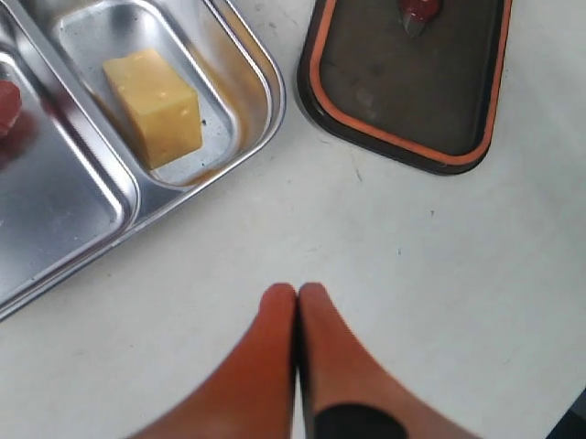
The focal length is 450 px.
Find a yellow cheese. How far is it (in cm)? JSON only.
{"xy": [159, 102], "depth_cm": 23.3}
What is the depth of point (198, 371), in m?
0.252
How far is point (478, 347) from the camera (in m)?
0.308
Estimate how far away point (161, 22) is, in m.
0.286
